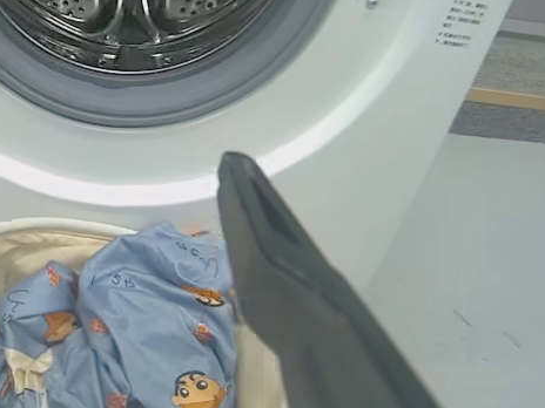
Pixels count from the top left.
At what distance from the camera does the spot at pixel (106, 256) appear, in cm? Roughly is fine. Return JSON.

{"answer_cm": 51}

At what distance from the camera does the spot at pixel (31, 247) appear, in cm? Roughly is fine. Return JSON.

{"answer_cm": 53}

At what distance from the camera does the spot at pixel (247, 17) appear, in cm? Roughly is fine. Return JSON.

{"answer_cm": 49}

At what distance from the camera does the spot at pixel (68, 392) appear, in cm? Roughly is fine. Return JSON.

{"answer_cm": 44}

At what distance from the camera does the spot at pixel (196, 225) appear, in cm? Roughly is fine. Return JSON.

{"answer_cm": 57}

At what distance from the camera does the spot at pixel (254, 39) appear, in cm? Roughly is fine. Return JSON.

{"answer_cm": 49}

